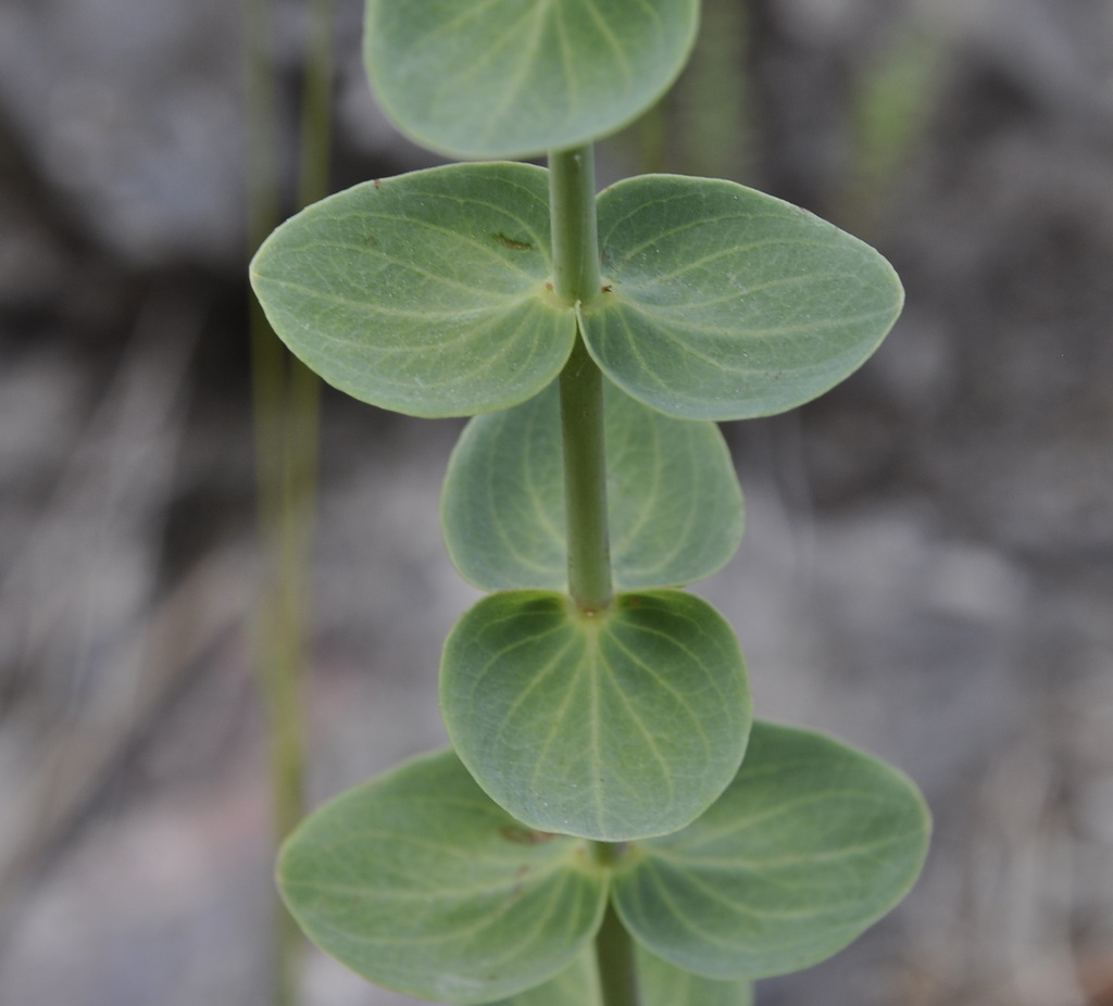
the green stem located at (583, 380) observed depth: 14.2 cm
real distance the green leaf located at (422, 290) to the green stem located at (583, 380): 1.4 cm
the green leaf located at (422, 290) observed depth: 14.1 cm
